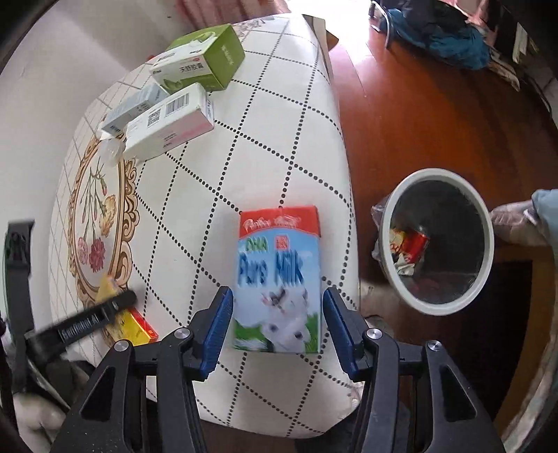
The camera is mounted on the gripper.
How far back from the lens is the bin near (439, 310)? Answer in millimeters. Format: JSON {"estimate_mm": 259}
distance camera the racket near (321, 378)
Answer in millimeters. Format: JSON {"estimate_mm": null}
